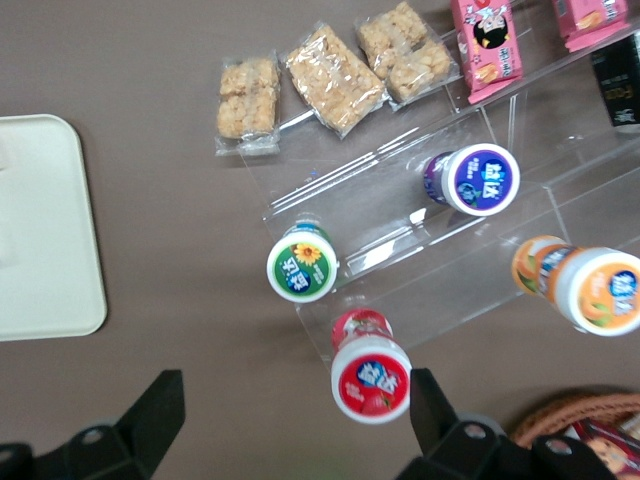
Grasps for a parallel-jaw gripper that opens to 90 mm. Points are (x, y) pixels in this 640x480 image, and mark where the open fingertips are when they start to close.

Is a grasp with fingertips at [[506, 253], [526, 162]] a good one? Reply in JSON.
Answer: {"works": false, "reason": "slips"}

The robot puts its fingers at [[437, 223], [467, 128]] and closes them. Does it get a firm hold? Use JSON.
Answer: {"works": true}

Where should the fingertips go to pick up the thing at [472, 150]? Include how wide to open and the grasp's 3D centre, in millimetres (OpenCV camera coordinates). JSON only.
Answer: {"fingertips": [[467, 227], [470, 134]], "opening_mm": 76, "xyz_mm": [119, -49, 317]}

